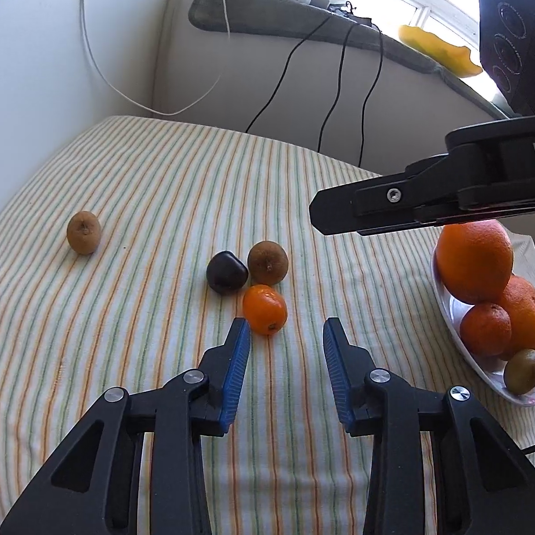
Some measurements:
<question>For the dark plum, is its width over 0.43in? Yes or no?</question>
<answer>Yes.</answer>
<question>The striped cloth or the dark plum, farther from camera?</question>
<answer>dark plum</answer>
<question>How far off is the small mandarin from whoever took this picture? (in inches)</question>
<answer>5.4</answer>
